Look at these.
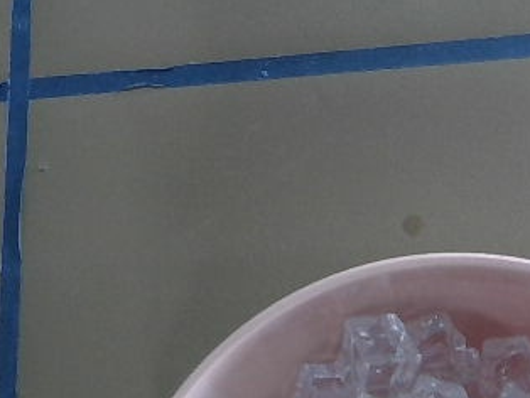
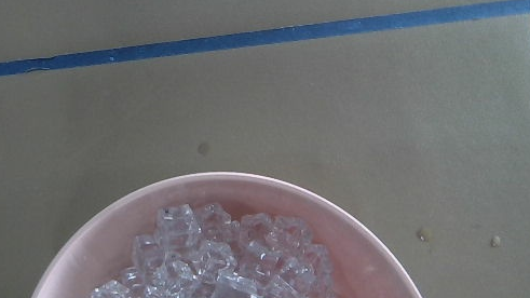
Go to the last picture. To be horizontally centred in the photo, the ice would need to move right.
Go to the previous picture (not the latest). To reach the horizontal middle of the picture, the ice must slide left.
